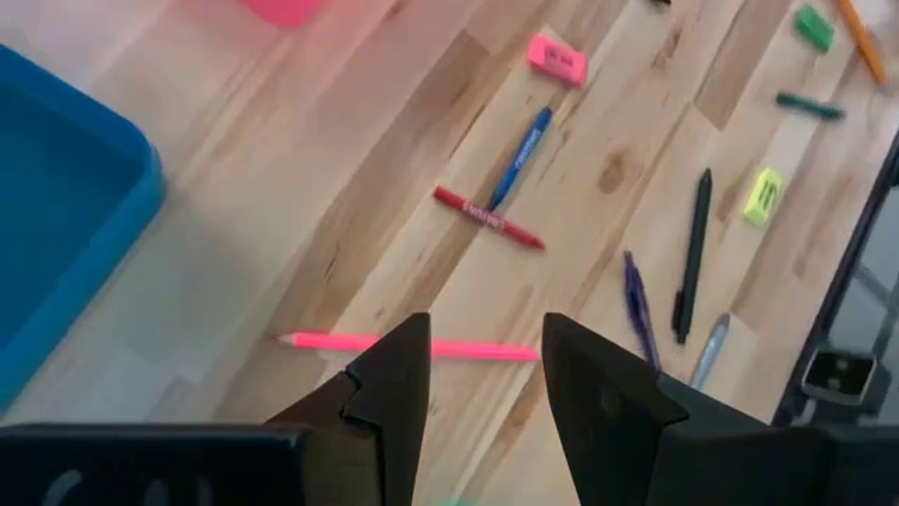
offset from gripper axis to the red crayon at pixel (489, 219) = 0.6 inches to the right, 1.0 inches down.
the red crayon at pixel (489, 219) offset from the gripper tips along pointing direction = 8.0 inches.
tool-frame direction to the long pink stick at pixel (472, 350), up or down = Down.
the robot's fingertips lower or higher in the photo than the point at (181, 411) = Higher.
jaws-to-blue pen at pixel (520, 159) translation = 1.4 inches to the right, 0.4 inches up, 8.8 inches forward.
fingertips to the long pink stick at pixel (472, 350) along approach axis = 6.6 inches.
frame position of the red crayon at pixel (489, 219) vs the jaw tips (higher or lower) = Higher.
